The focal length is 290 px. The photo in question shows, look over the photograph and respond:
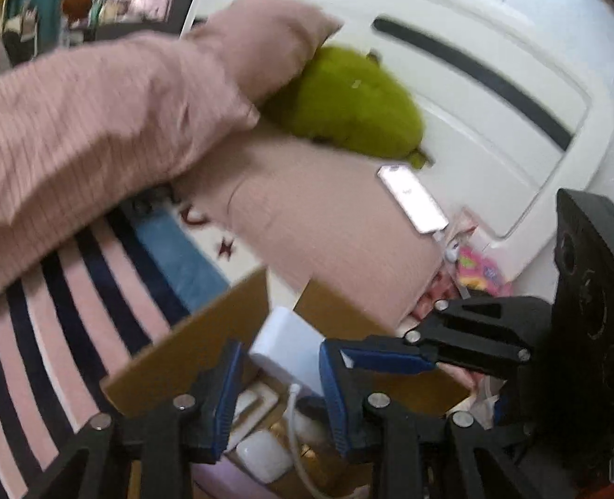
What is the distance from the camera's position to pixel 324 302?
19.2 centimetres

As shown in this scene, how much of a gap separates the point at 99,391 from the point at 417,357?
30.1cm

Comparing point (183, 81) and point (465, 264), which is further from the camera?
point (465, 264)

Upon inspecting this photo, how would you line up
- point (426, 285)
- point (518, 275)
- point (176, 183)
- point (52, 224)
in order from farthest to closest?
point (518, 275) > point (176, 183) > point (426, 285) > point (52, 224)

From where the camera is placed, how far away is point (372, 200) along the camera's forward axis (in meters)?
0.43

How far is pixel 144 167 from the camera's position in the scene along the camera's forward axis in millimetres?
337

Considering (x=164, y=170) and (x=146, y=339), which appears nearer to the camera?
(x=146, y=339)

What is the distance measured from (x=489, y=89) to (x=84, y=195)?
0.75 metres

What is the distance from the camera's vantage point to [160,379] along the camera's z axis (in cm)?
12.8

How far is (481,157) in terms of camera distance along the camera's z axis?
515 mm

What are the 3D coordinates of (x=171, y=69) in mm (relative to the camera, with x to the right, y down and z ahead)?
(-178, -255, 306)

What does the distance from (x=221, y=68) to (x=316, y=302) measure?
13.72 inches

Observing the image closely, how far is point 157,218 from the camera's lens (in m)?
0.41

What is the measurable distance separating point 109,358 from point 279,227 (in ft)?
0.90

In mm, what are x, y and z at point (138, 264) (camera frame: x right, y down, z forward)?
(-229, 17, 342)

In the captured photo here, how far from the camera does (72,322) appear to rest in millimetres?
250

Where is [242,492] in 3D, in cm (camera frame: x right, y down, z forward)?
(-5.0, 20.7, 17.4)

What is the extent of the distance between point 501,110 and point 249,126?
0.52m

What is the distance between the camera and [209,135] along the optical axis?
1.142ft

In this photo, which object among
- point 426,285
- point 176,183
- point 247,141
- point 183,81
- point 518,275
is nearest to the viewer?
point 183,81

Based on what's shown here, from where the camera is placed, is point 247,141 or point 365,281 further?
point 247,141

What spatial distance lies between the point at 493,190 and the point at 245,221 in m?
0.52

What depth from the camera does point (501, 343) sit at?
114 mm
